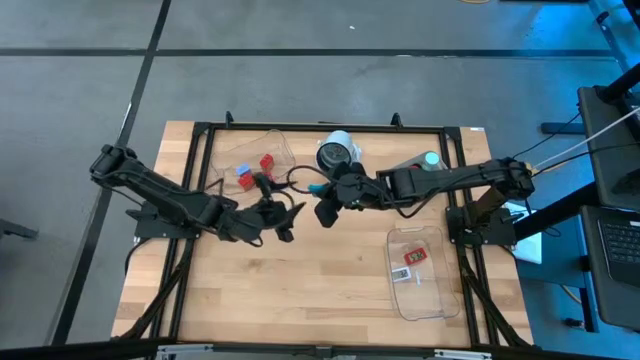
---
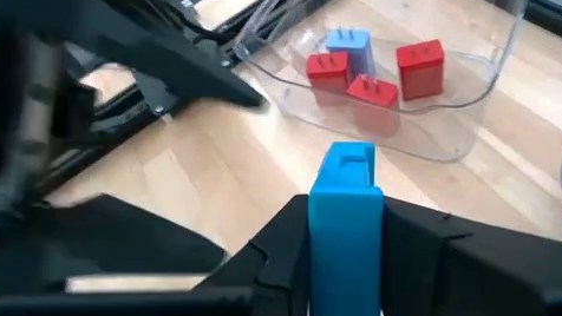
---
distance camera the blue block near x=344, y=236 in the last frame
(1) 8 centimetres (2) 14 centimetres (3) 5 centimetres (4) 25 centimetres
(1)
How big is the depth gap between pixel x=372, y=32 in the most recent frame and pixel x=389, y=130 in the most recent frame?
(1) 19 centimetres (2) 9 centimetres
(2)
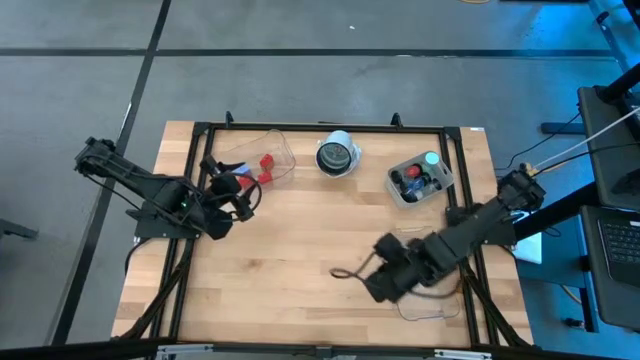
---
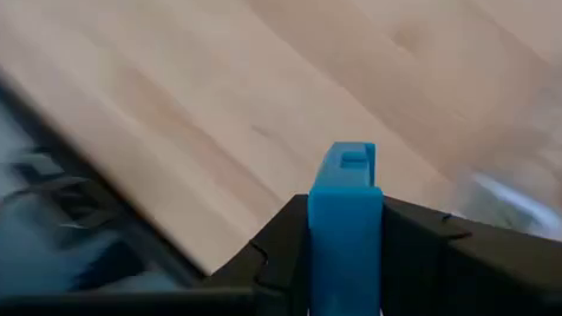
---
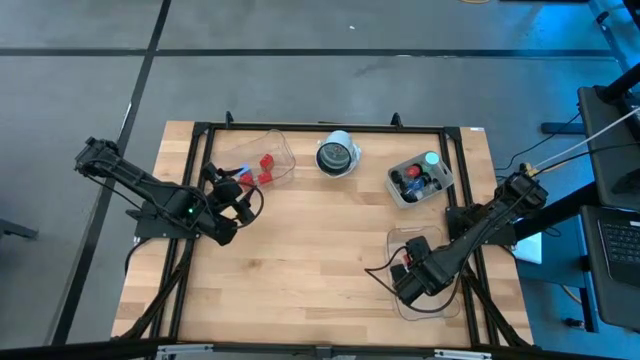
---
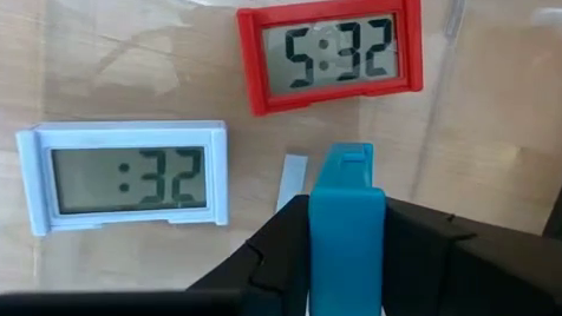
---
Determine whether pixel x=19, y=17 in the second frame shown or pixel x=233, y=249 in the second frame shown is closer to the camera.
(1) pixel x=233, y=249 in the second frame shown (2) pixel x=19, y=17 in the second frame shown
(2)
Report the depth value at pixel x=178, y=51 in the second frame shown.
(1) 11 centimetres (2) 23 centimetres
(1)
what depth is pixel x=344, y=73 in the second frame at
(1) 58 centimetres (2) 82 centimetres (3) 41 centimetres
(3)
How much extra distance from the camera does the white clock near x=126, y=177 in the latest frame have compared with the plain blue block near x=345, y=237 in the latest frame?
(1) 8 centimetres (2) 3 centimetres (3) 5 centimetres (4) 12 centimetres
(3)
